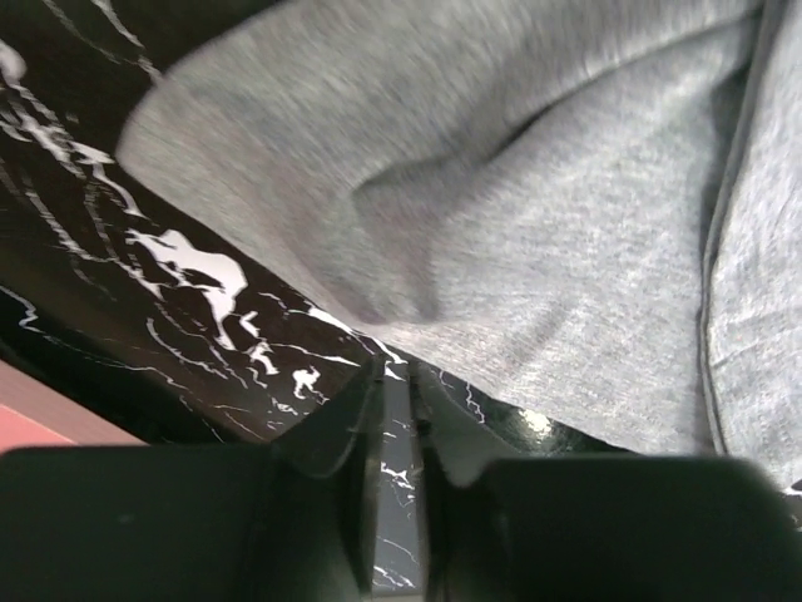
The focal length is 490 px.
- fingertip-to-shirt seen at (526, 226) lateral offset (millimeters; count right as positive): +32
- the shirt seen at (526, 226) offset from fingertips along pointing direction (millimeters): 11
